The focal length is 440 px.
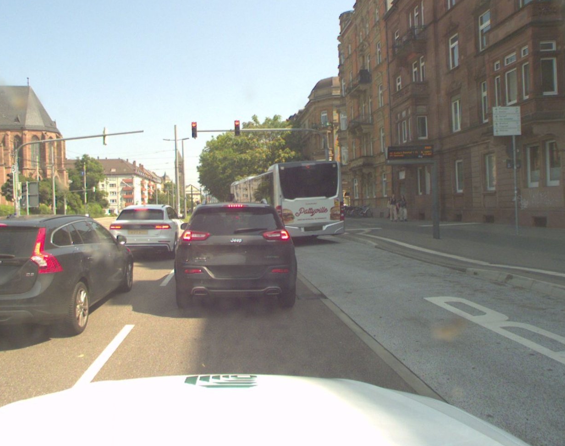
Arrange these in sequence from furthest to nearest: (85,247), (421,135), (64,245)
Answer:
1. (421,135)
2. (85,247)
3. (64,245)

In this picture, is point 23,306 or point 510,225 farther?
point 510,225

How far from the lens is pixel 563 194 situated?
19.1 meters

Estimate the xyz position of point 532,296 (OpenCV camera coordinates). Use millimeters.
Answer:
(3510, 1035, 7109)

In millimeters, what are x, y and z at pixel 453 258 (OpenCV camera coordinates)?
(3932, 799, 11368)

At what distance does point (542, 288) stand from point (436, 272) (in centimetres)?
225

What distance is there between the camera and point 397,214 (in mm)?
30826

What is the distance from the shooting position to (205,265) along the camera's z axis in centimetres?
614

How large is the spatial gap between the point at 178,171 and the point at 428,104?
24.5 meters

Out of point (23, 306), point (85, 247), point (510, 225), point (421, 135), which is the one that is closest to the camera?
point (23, 306)

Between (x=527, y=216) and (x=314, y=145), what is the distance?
46.6m

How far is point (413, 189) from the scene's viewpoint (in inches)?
1285

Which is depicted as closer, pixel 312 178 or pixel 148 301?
pixel 148 301

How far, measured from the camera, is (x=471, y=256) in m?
11.6

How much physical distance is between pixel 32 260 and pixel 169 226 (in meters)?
8.08

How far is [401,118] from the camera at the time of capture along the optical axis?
3120cm

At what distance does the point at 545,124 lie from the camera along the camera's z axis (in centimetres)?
1846

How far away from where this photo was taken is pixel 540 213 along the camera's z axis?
20217mm

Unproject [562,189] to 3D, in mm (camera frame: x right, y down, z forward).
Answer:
(10574, -1326, 19078)

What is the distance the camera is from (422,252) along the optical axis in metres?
12.6

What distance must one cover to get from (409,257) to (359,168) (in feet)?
99.2

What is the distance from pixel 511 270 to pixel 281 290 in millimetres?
4556

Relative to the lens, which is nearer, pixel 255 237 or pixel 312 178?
pixel 255 237
